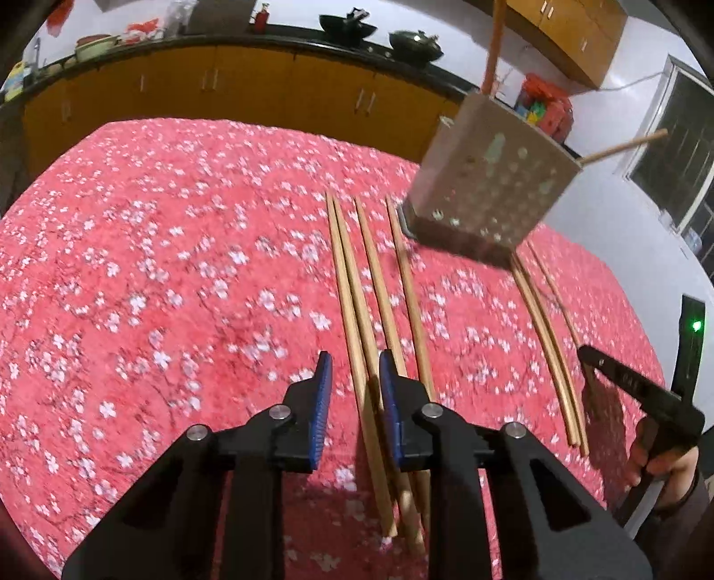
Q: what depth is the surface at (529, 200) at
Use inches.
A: From the lens, the surface at (529, 200) is about 8.1 inches away.
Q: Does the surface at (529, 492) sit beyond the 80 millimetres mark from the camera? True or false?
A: False.
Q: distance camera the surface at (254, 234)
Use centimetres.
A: The depth of the surface at (254, 234) is 18.6 centimetres.
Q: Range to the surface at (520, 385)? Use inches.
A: In this image, the depth of the surface at (520, 385) is roughly 6.8 inches.
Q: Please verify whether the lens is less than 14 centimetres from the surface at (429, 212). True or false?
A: False.
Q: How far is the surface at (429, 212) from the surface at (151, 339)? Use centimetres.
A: Between the surface at (429, 212) and the surface at (151, 339), the distance is 22.4 centimetres.
